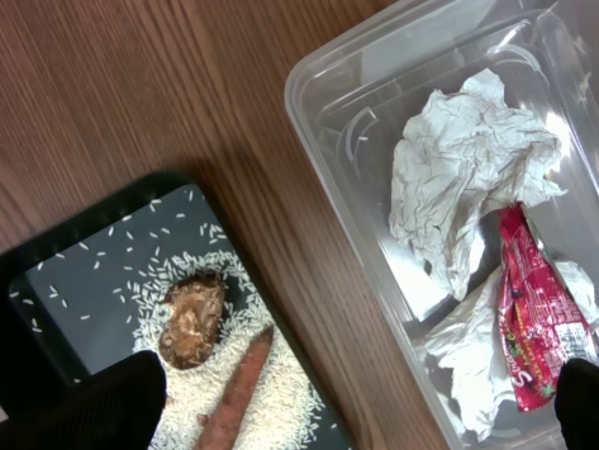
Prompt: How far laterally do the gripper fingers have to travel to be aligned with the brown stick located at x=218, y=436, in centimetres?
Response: Left 10.0 cm.

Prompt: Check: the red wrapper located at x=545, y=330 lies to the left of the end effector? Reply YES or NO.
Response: NO.

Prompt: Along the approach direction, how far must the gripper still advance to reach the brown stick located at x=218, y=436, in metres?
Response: 0.123 m.

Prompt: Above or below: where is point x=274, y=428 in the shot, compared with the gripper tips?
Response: Below.

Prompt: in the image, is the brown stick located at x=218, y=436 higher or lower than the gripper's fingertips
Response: Lower.

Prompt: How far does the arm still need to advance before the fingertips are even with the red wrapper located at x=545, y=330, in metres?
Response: 0.145 m.

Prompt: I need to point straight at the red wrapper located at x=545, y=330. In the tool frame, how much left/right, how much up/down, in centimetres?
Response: Right 12.2 cm, then down 10.8 cm.

